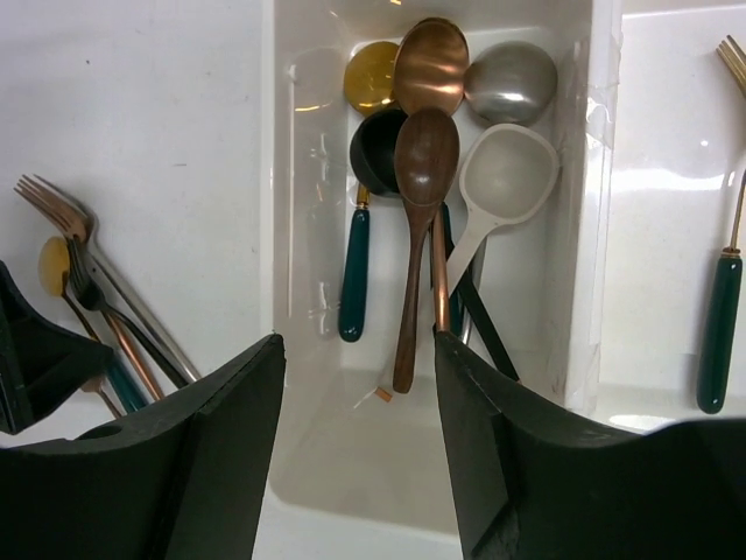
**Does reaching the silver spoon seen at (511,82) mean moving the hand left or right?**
right

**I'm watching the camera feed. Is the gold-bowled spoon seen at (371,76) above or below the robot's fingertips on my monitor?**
above

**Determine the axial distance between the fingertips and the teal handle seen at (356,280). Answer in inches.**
4.1 inches

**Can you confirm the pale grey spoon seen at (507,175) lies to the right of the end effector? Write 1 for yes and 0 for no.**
1

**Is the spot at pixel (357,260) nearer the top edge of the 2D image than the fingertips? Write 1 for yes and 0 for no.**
1

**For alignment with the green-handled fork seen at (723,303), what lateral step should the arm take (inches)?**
7.4 inches right

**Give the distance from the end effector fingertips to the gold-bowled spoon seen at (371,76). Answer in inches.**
7.4 inches

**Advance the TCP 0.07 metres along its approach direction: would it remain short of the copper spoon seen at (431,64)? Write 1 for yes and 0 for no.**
1

